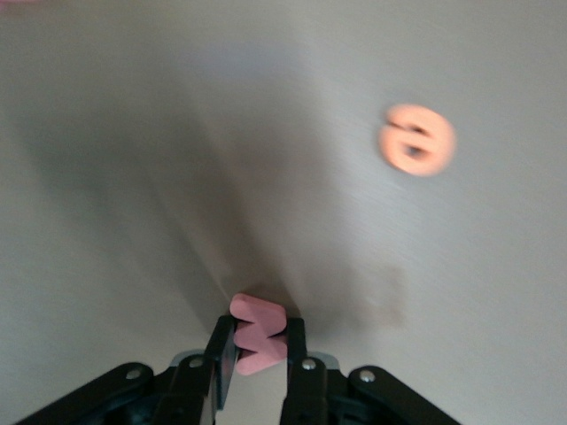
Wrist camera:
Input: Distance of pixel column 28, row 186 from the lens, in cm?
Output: ~14.7 cm
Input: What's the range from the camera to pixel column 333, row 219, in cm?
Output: ~14.9 cm
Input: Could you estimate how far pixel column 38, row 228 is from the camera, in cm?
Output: ~15.0 cm
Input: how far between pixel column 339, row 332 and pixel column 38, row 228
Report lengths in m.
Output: ~0.143 m
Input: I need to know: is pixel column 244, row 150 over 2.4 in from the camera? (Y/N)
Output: Y
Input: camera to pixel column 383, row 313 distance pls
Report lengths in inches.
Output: ~6.2 in
